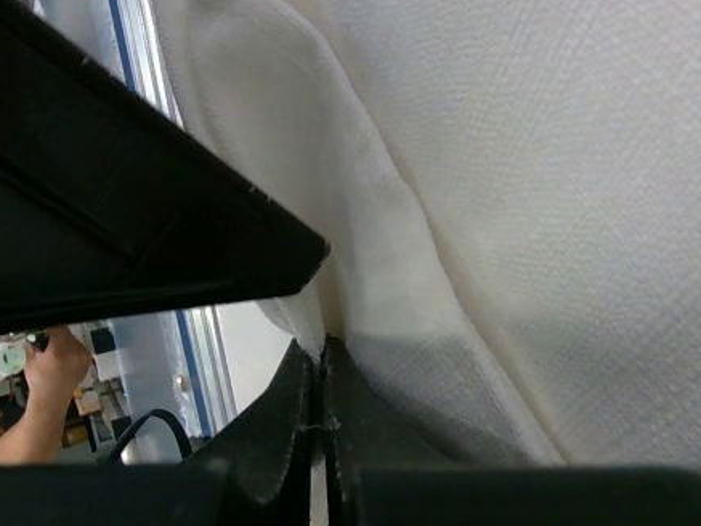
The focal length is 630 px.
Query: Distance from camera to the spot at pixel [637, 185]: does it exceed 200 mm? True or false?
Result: false
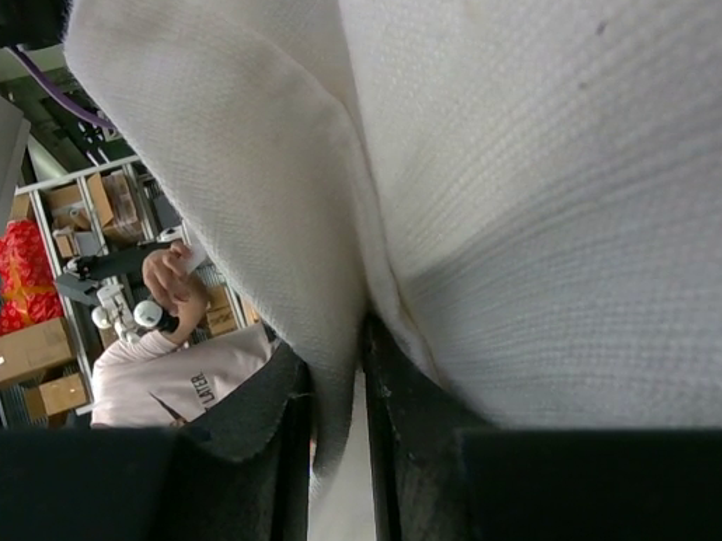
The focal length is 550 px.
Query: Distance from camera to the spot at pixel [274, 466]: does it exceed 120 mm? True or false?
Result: false
